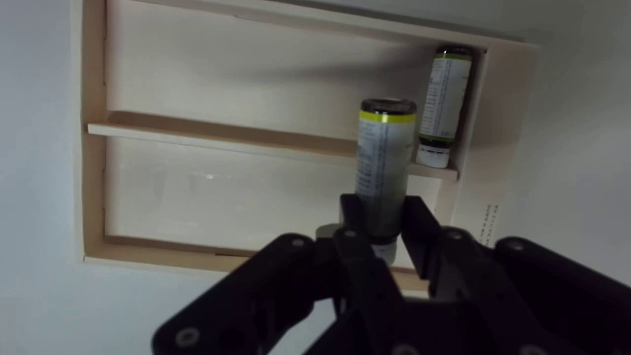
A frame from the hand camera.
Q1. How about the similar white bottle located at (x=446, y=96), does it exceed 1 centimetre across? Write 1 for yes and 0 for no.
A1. 1

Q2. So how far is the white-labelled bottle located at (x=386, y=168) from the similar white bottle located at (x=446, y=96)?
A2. approx. 11.0 centimetres

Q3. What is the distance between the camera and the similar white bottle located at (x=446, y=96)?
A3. approx. 23.4 centimetres

